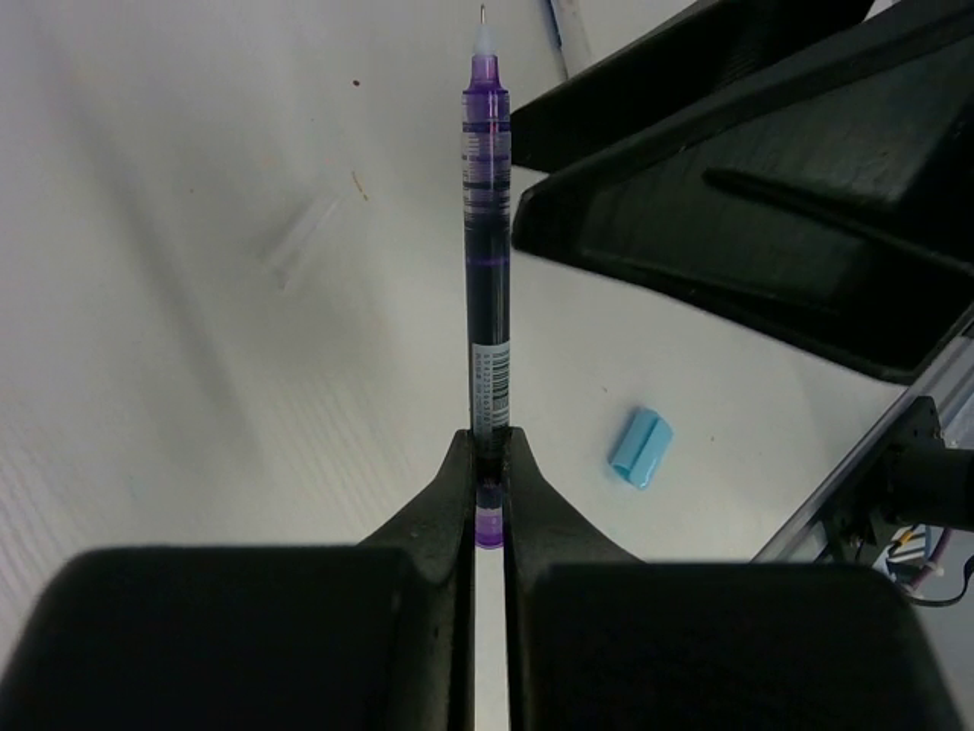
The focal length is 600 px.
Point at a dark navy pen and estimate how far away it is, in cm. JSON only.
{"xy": [484, 98], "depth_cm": 11.3}
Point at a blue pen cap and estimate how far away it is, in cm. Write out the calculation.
Location: (647, 437)
Edge pixels: (625, 479), (659, 416)
Size in the image = sqrt((659 - 625)^2 + (479 - 416)^2) = 72 px
Physical size: about 4.1 cm
Distance = focal length * physical size / size in the image = 600 * 4.1 / 72 = 34.2 cm
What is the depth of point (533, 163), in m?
0.156
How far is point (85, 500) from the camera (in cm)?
20.0
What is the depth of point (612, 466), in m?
0.330
